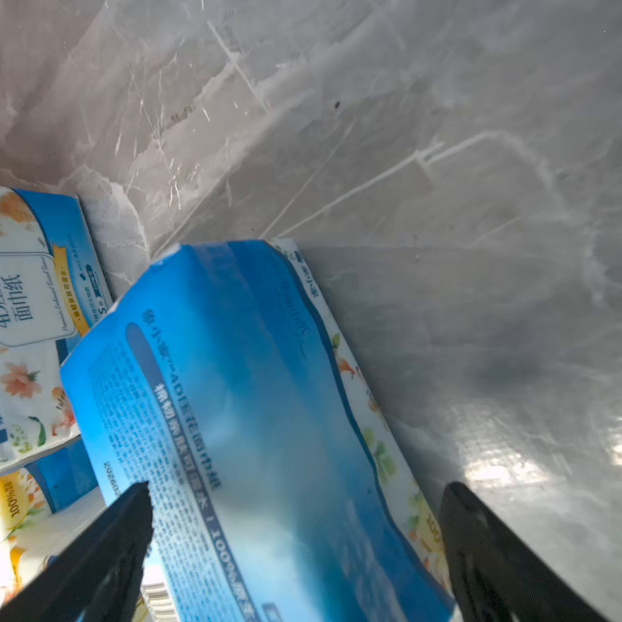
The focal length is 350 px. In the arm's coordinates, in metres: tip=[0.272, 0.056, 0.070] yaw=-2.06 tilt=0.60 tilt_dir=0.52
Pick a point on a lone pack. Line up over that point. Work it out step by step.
Lone pack: at (241, 377)
Spot straight below the gripper: (299, 504)
Error right in the picture ≈ -0.017 m
Error up in the picture ≈ 0.032 m
Picture right, in the arm's axes = (cos(yaw), sin(yaw)) = (cos(-2.06), sin(-2.06)) = (-0.470, -0.883)
Picture up, in the arm's axes = (-sin(yaw), cos(yaw)) = (0.883, -0.470)
Move = error right * picture right + error up * picture up = -0.017 * (-0.470, -0.883) + 0.032 * (0.883, -0.470) = (0.036, 0.000) m
Goal = tip + move = (0.272, 0.056) + (0.036, 0.000) = (0.308, 0.056) m
Distance to move = sqrt(0.036^2 + 0.000^2) = 0.036 m
Already lined up (within 0.02 m)? 0.036 >= 0.02, so no
